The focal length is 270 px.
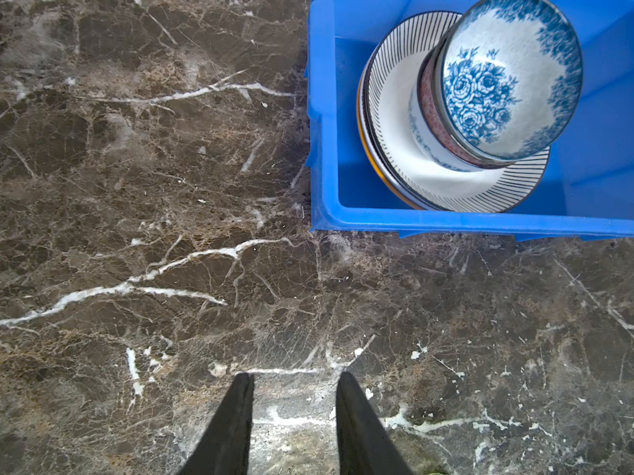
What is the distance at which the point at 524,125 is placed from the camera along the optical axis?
0.250m

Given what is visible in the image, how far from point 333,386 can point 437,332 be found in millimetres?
127

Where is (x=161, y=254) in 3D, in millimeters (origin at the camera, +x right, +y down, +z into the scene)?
(-149, 15, 240)

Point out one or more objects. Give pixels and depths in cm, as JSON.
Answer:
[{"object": "counter", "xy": [102, 185], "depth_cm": 23.4}, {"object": "blue bin", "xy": [322, 164], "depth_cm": 19.0}]

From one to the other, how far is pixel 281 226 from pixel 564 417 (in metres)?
0.381

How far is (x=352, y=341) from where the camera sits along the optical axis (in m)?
0.277

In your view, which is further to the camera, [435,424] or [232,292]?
[435,424]

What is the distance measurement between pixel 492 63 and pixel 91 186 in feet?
1.260

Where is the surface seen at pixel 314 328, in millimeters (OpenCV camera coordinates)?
(-4, 86, 269)

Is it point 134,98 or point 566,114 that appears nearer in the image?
point 566,114

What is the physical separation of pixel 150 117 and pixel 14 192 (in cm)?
13.4

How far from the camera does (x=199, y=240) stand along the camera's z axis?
0.251 m

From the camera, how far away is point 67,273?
217mm

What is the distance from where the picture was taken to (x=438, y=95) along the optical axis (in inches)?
8.37

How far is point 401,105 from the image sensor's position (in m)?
0.289

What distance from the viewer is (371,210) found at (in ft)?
0.630

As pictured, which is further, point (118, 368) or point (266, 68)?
point (266, 68)

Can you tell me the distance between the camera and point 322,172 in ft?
0.621
